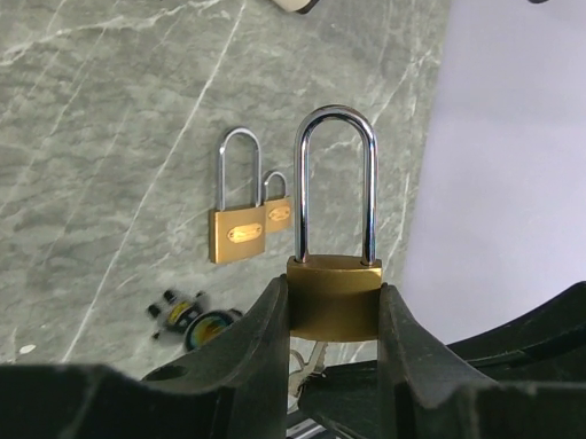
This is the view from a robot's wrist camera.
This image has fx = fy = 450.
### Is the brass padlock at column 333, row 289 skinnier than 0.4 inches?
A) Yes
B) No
B

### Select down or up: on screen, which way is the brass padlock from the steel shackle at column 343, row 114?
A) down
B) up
A

